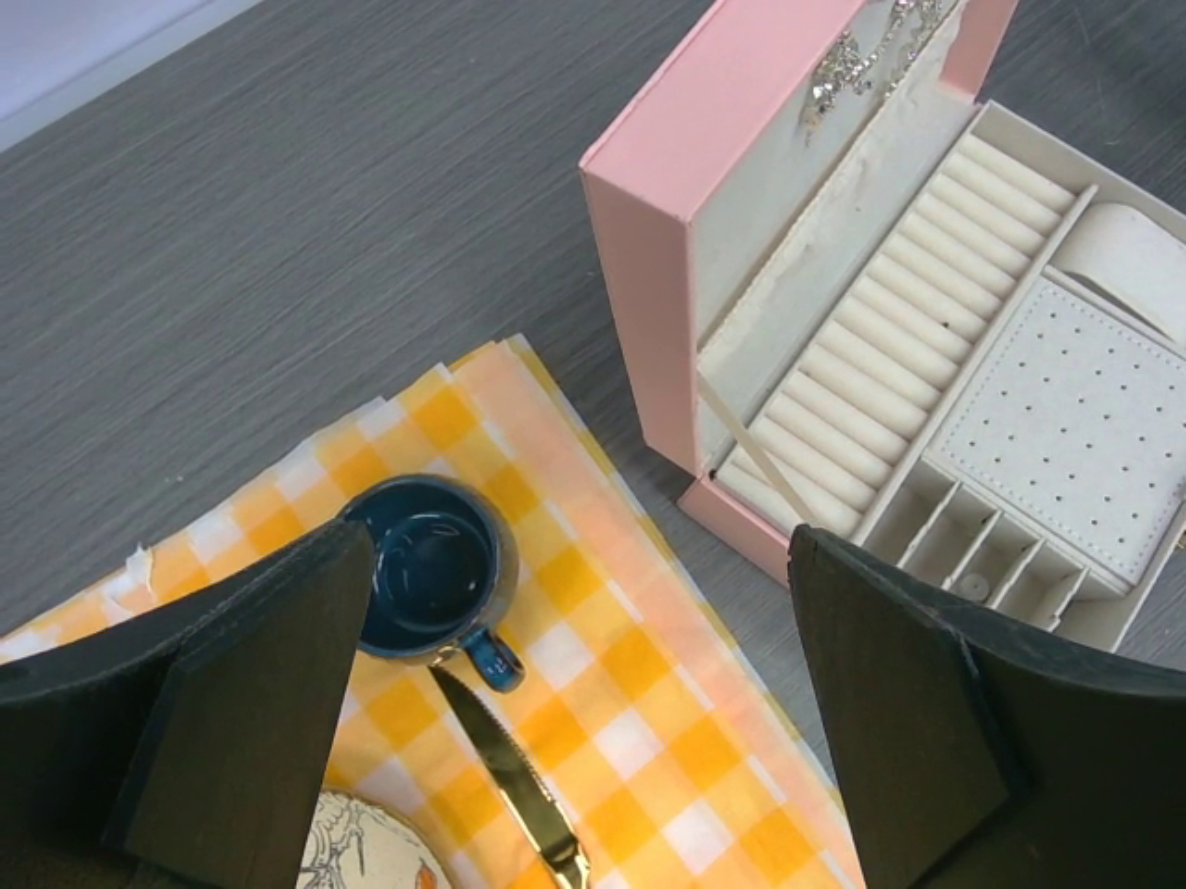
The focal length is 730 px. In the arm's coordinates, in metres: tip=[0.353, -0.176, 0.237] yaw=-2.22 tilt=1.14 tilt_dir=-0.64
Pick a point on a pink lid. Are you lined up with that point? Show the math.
Pink lid: at (710, 115)
Spot straight below the gripper: (587, 599)
Error right in the picture ≈ 0.027 m
Error up in the picture ≈ 0.081 m
Picture right, in the arm's axes = (cos(yaw), sin(yaw)) = (cos(-2.22), sin(-2.22)) = (-0.605, -0.797)
Picture up, in the arm's axes = (-sin(yaw), cos(yaw)) = (0.797, -0.605)
Move = error right · picture right + error up · picture up = 0.027 · (-0.605, -0.797) + 0.081 · (0.797, -0.605) = (0.048, -0.071) m
New position = tip + move = (0.353, -0.176) + (0.048, -0.071) = (0.401, -0.247) m
Length of the move = √(0.048² + (-0.071)²) = 0.086 m
Lined up (within 0.02 m)? 0.086 ≥ 0.02, so no
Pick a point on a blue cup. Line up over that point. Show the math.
Blue cup: at (447, 556)
Spot straight below the gripper: (587, 599)
Error right in the picture ≈ -0.069 m
Error up in the picture ≈ 0.021 m
Picture right, in the arm's axes = (cos(yaw), sin(yaw)) = (cos(-2.22), sin(-2.22)) = (-0.605, -0.797)
Picture up, in the arm's axes = (-sin(yaw), cos(yaw)) = (0.797, -0.605)
Move = error right · picture right + error up · picture up = -0.069 · (-0.605, -0.797) + 0.021 · (0.797, -0.605) = (0.058, 0.042) m
New position = tip + move = (0.353, -0.176) + (0.058, 0.042) = (0.411, -0.134) m
Length of the move = √(0.058² + 0.042²) = 0.072 m
Lined up before moving (within 0.02 m)? 0.072 ≥ 0.02, so no
